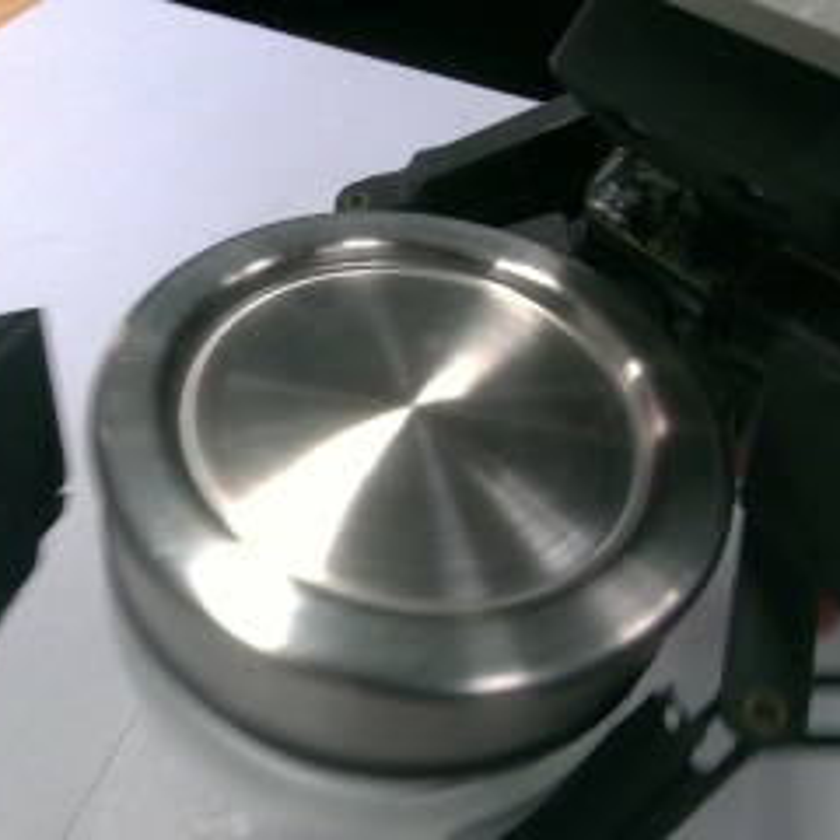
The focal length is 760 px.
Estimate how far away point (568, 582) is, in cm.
8.8
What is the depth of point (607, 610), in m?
0.087
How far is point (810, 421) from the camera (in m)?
0.078
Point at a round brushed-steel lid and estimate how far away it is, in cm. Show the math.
Pixel: (411, 446)
Edge pixels: (103, 493), (729, 493)
Size in the image = 729 − 103 = 626 px
Actual size ≈ 7.0 cm
Depth = focal length × actual size ÷ size in the image = 760 × 7.0 ÷ 626 = 8.5 cm
